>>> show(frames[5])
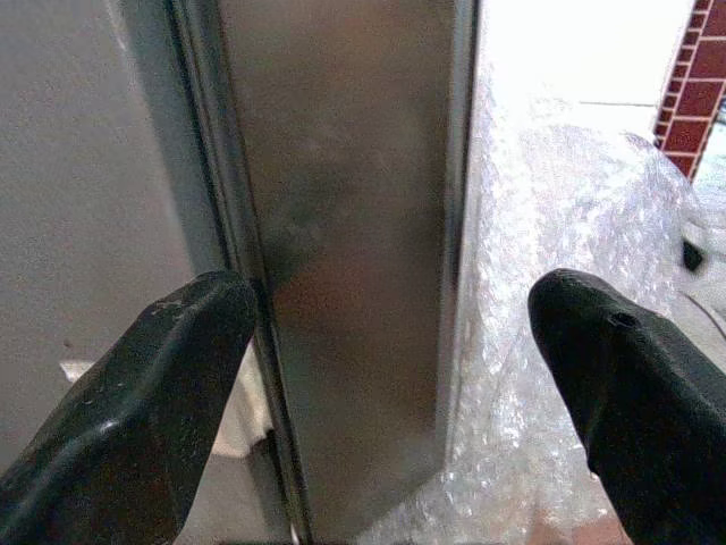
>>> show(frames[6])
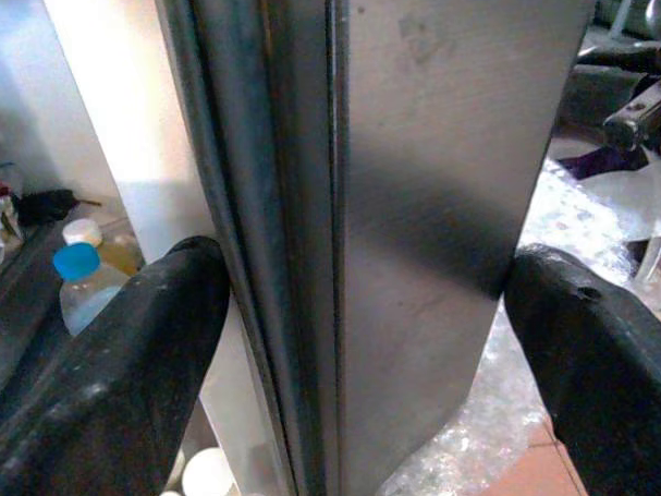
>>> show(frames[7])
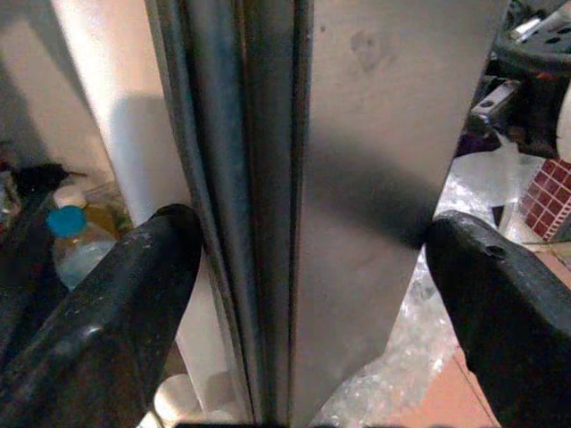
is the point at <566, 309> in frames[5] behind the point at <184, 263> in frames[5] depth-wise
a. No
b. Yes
a
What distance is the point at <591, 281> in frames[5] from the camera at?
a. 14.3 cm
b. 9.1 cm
b
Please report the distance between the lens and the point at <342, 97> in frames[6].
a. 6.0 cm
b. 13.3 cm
a
